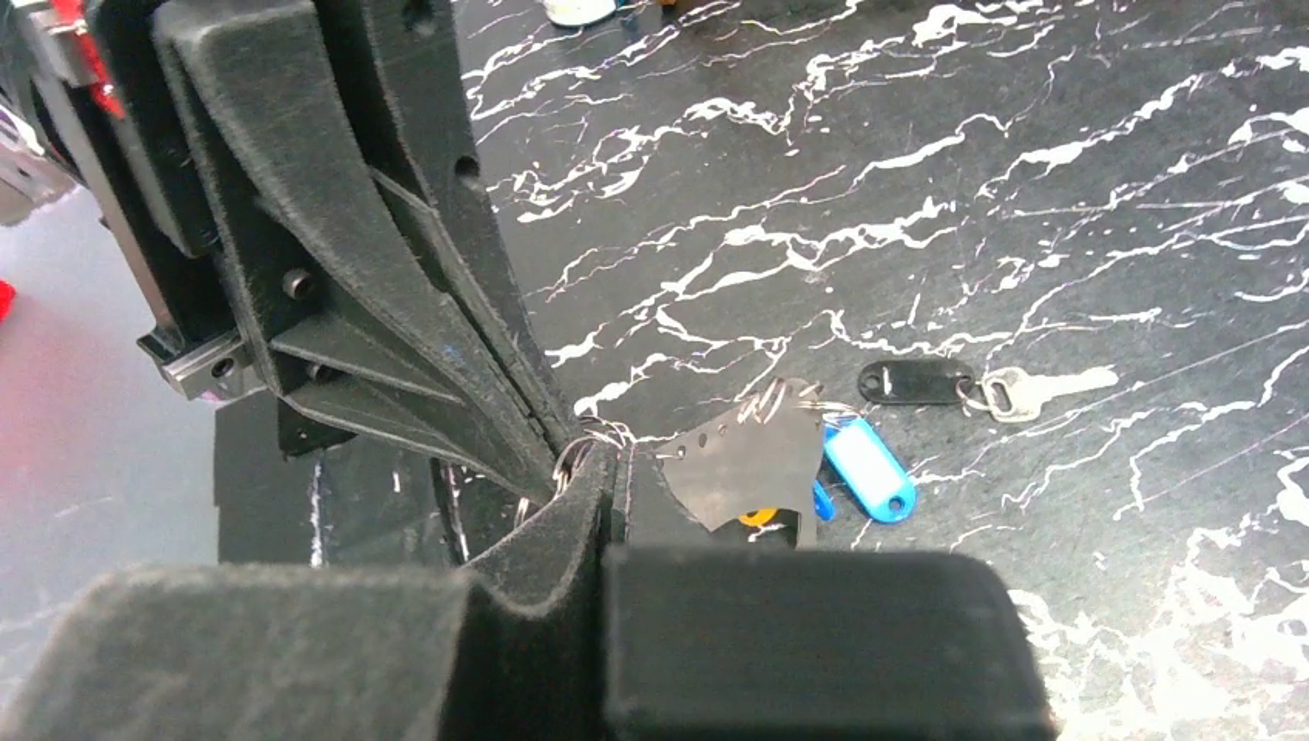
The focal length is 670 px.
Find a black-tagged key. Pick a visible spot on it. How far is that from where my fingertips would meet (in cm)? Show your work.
Where the fingertips would meet: at (620, 456), depth ≈ 14.9 cm
Black-tagged key: at (897, 382), depth ≈ 29.8 cm
Ahead = object depth − fingertip depth = 29.8 − 14.9 = 14.9 cm
Right of the fingertips ≈ 11.6 cm
Down from the fingertips ≈ -1.6 cm
Straight-line distance = √(ahead² + right² + down²) = √(14.9² + 11.6² + (-1.6)²) = 19.0 cm
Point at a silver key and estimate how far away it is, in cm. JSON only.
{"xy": [1028, 389], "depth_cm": 28.3}
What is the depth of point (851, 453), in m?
0.271
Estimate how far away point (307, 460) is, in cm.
35.5
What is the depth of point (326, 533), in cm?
33.3
